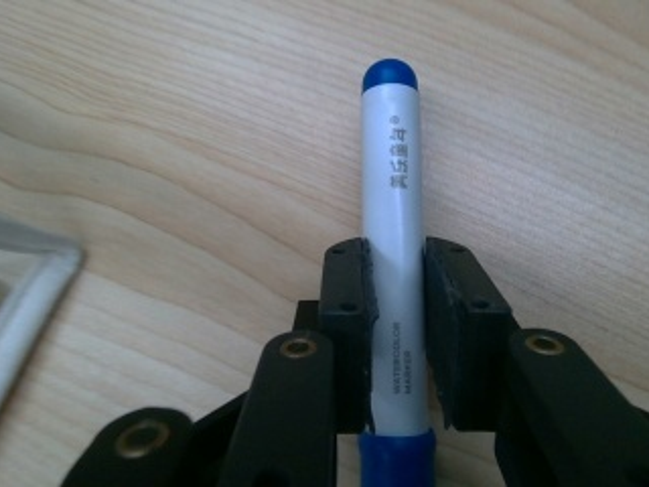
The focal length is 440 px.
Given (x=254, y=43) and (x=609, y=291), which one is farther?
(x=254, y=43)

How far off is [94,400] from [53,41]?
0.378ft

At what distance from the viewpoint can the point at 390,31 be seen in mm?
135

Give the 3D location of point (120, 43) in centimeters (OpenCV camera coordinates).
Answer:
(-6.5, -6.5, 14.7)

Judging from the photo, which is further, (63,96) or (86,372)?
(63,96)

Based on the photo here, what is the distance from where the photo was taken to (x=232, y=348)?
0.120 meters

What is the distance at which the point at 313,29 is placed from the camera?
0.138 meters

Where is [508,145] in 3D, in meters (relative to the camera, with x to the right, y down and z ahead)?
(0.052, -0.028, 0.121)

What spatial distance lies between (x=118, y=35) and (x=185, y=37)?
0.89 inches

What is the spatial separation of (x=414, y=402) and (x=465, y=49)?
0.340 ft

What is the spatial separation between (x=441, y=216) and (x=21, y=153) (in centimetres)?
12.9

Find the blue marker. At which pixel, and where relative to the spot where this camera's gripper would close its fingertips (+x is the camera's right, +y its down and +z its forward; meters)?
(392,252), offset (-0.003, -0.005, -0.023)

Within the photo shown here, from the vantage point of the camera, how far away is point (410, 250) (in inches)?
3.49

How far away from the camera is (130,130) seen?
0.456 ft

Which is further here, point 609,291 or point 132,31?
point 132,31

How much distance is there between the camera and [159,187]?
13.3 cm

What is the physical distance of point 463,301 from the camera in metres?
0.070

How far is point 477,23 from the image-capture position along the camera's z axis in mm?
131
